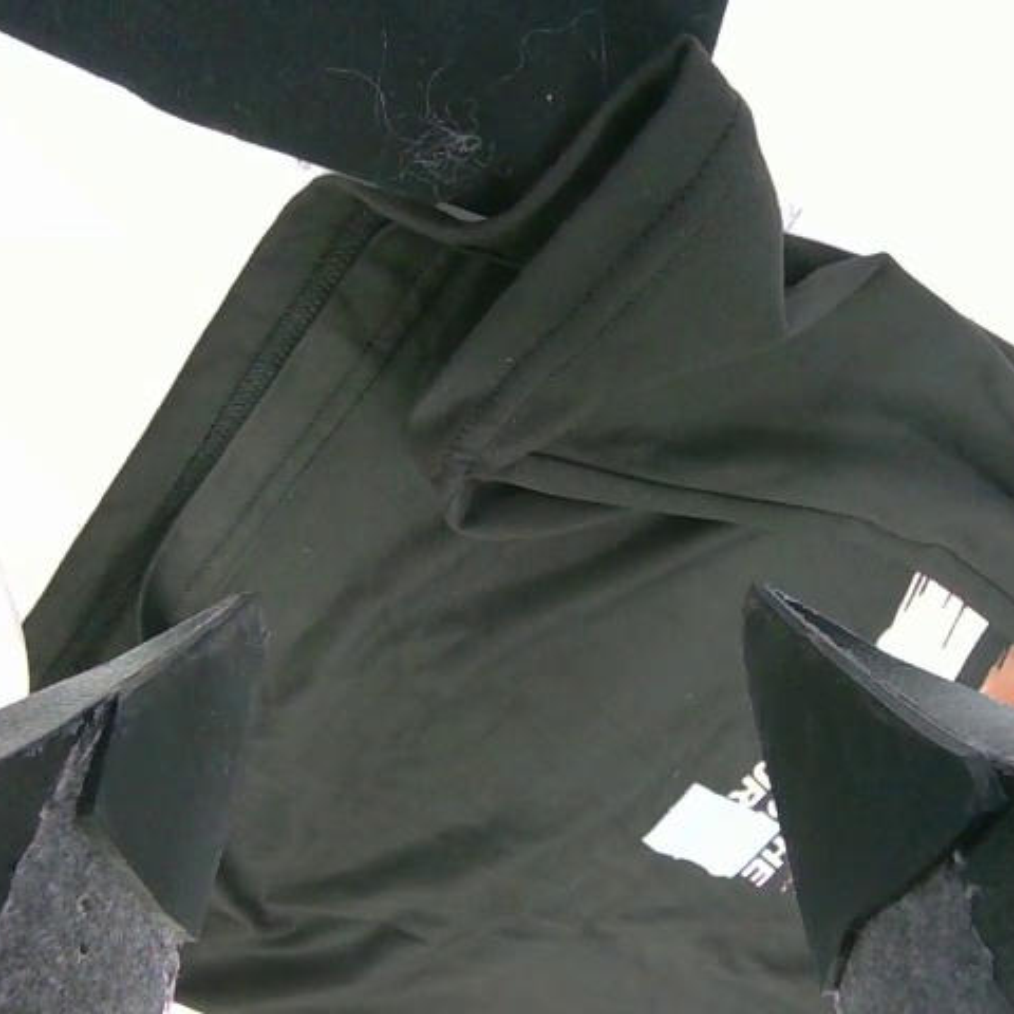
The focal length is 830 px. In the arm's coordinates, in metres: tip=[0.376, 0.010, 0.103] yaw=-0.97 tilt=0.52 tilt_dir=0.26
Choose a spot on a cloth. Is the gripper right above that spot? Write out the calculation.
Cloth: pixel (518, 508)
Going straight down, the gripper lands at: (460, 498)
Offset right in the image ≈ 0.018 m
Offset up in the image ≈ -0.010 m
Image right, in the arm's axes = (cos(yaw), sin(yaw)) = (cos(-0.97), sin(-0.97)) = (0.565, -0.825)
Image up, in the arm's axes = (-sin(yaw), cos(yaw)) = (0.825, 0.565)
Move = offset right × image right + offset up × image up = 0.018 × (0.565, -0.825) + (-0.010) × (0.825, 0.565) = (0.002, -0.020) m
New position = tip + move = (0.376, 0.010) + (0.002, -0.020) = (0.378, -0.010) m
Distance to move = √(0.002² + (-0.020)²) = 0.02010 m
Lined up (within 0.02 m)? 0.02010 ≥ 0.02, so no
